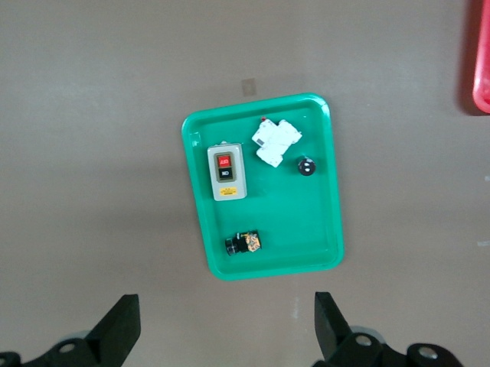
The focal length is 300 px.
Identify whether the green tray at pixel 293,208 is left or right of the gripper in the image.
Right.

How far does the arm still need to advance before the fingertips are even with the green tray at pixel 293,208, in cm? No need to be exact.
41 centimetres.

